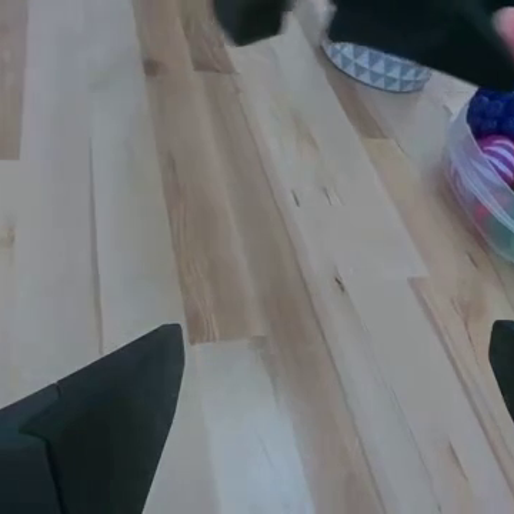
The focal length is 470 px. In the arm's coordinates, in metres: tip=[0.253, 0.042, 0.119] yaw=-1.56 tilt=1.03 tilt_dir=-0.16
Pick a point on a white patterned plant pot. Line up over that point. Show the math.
White patterned plant pot: pixel (386, 72)
Spot straight below the gripper: (233, 473)
Error right in the image ≈ 0.118 m
Error up in the image ≈ 0.371 m
Image right, in the arm's axes = (cos(yaw), sin(yaw)) = (cos(-1.56), sin(-1.56)) = (0.011, -1.000)
Image up, in the arm's axes = (-sin(yaw), cos(yaw)) = (1.000, 0.011)
Move = error right · image right + error up · image up = 0.118 · (0.011, -1.000) + 0.371 · (1.000, 0.011) = (0.372, -0.114) m
Goal = tip + move = (0.253, 0.042) + (0.372, -0.114) = (0.625, -0.072) m
Length of the move = √(0.372² + (-0.114)²) = 0.389 m
Lined up already (within 0.02 m)? 0.389 ≥ 0.02, so no
